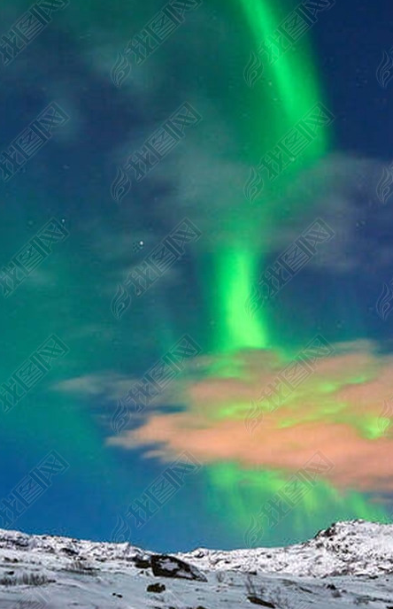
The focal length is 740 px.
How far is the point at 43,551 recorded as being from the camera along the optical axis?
73782mm

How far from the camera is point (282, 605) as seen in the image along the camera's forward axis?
32515 mm

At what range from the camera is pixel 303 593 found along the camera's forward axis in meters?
37.7

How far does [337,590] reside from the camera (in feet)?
134

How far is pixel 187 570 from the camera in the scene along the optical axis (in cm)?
4267

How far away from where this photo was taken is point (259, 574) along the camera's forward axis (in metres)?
45.2

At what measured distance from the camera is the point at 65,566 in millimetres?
39390

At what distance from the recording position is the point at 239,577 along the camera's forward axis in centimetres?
4174

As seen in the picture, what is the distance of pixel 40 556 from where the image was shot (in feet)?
202
